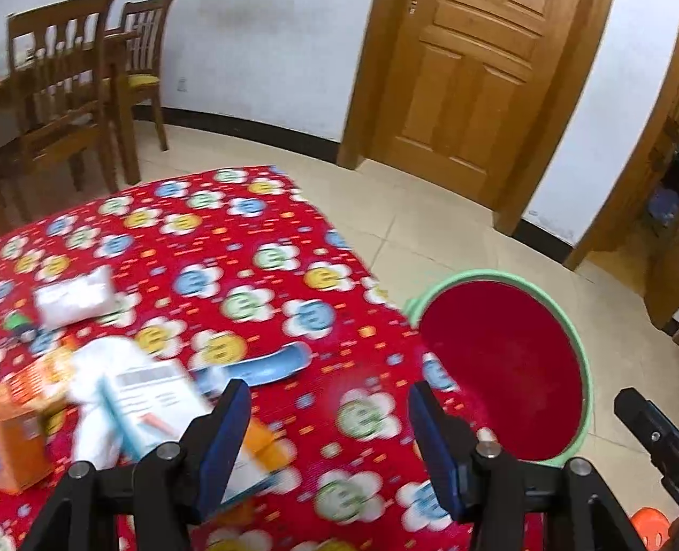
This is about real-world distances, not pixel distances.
The point at <338, 108> and the point at <111, 191>: distance?
=> About 112 centimeters.
Estimate the distance between the camera and the point at <466, 295>.
=> About 38 centimeters.
What depth would a depth sensor at the camera report for the point at <476, 63>?
=> About 124 centimeters.
Determine the additional camera distance of the point at <252, 26> over the point at <111, 191>.
=> About 19 centimeters.
